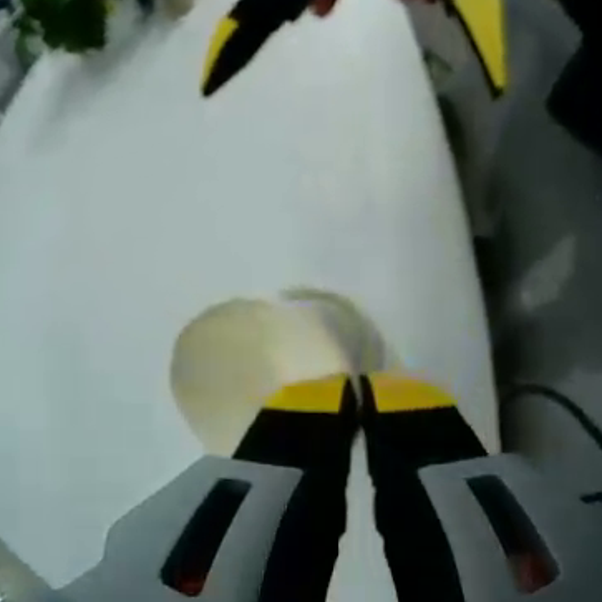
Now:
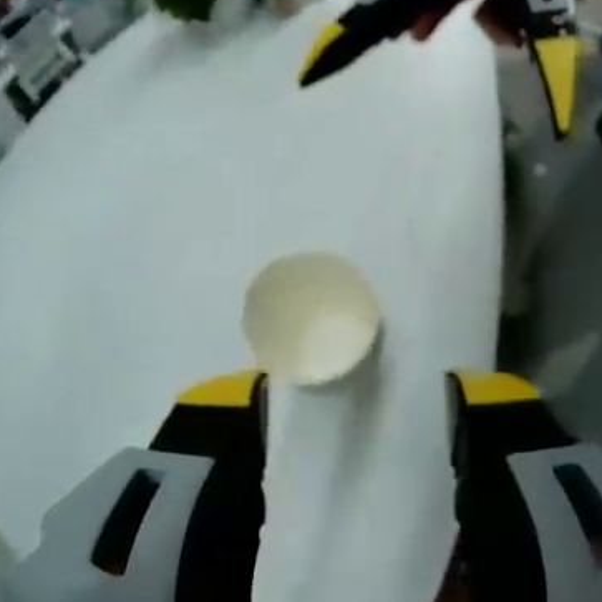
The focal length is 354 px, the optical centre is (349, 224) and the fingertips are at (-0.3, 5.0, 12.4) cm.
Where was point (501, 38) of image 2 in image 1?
out of view
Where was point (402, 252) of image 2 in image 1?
[360, 238]
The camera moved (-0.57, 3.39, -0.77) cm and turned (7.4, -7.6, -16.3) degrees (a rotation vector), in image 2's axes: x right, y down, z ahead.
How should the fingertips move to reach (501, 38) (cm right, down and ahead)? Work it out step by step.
Match in image 1: out of view, so can't triangulate
Depth ~ 22.0 cm
Right of the camera ~ 11.3 cm
Down from the camera ~ -13.8 cm
From the fingertips = (right, down, depth) - fingertips = (11.3, -13.8, 22.0) - (-0.3, 5.0, 12.4) = (11.6, -18.8, 9.6) cm
If I closed now, would that point be between the fingertips? no
